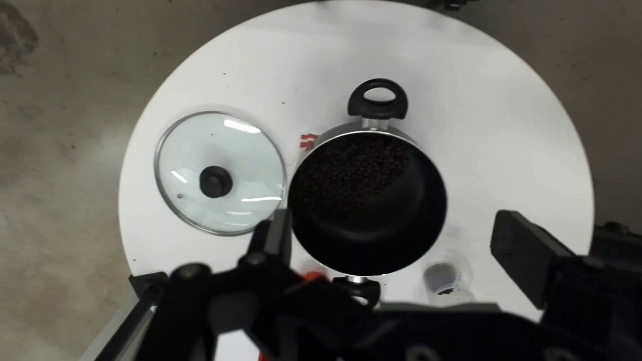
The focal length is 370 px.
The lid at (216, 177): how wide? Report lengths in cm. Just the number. 24.4
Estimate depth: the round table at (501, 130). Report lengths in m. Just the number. 0.619
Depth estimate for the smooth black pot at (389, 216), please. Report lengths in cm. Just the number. 66.1
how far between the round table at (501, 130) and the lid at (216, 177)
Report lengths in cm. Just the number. 48.9
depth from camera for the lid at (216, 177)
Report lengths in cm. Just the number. 62.9
